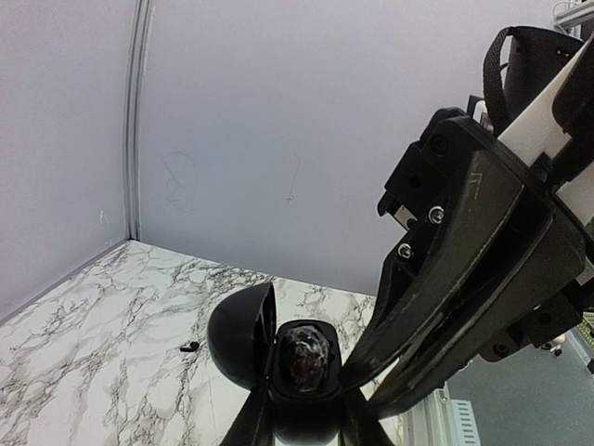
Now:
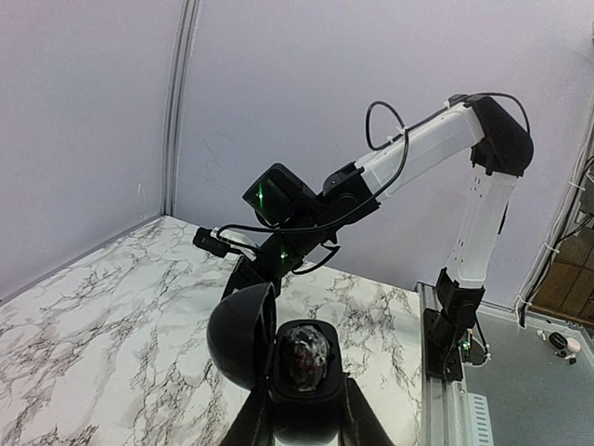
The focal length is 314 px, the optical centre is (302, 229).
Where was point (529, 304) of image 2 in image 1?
hidden
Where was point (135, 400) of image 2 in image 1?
[109, 438]
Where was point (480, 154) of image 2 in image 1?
moved
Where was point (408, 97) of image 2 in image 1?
[367, 100]
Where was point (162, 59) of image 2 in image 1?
[115, 81]
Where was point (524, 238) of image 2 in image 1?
hidden
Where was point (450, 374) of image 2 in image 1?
[432, 383]
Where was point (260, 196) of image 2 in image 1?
moved
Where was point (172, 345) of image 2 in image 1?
[142, 377]
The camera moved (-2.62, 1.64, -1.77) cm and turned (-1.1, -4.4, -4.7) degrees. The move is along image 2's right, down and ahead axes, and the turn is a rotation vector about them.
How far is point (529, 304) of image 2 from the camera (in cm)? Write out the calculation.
In image 1: hidden, so can't triangulate
Depth by eye: about 63.6 cm
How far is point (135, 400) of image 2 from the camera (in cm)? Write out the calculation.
In image 1: (109, 438)
Lens distortion: too large to triangulate
Depth by eye: about 32.2 cm
